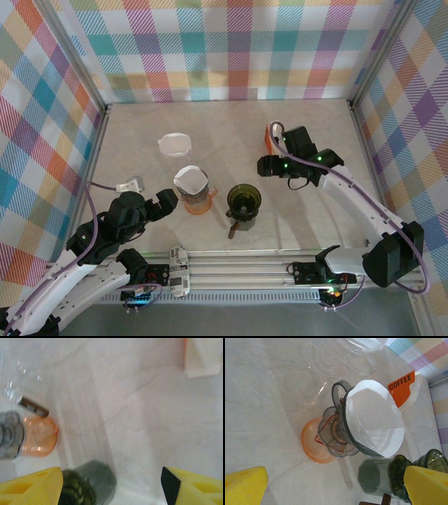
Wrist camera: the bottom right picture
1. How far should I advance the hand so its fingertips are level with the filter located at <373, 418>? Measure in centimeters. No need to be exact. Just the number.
13
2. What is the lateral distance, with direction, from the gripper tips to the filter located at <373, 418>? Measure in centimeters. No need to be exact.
6 to the right
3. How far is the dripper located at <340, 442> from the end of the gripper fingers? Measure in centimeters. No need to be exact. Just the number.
14
